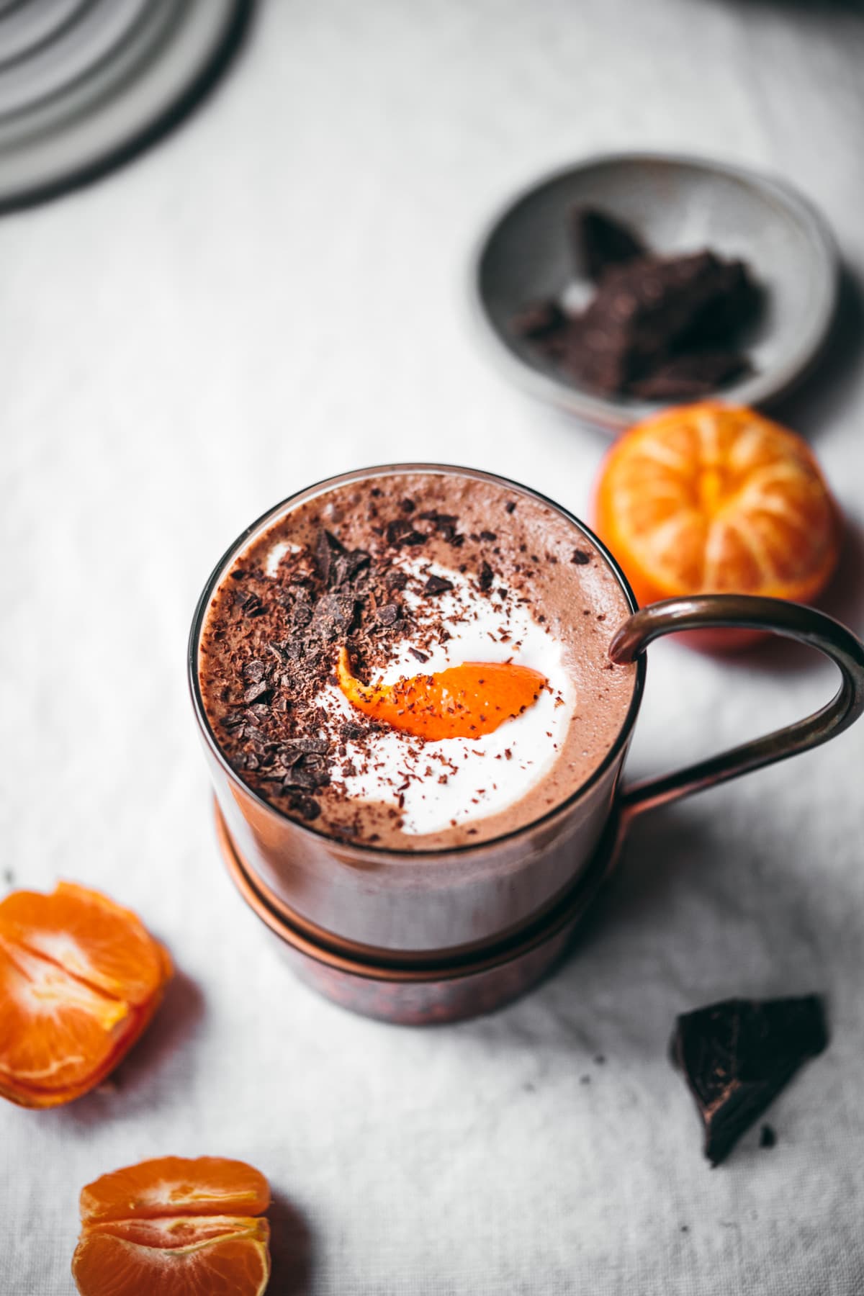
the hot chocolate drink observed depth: 297 mm.
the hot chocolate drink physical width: 81 mm.
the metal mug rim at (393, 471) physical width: 85 mm.
